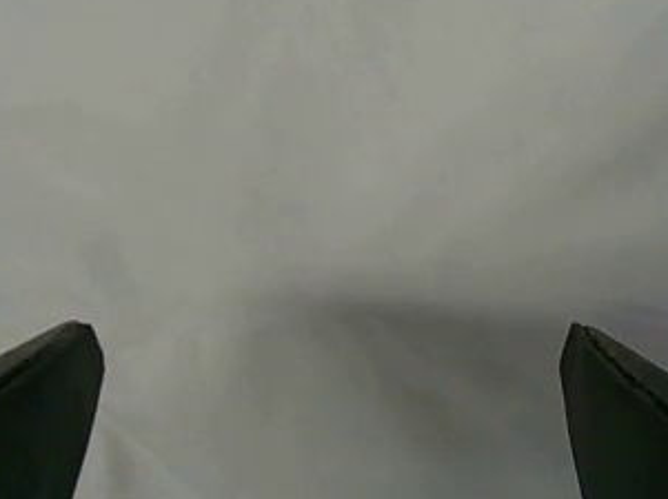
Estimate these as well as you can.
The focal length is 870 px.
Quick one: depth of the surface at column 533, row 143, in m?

0.180

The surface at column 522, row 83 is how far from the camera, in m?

0.178

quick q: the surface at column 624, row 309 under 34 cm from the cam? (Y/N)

Y

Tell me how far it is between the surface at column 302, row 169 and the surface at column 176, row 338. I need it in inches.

2.5

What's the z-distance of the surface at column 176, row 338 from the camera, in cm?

23.5

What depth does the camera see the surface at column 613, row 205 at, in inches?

7.0

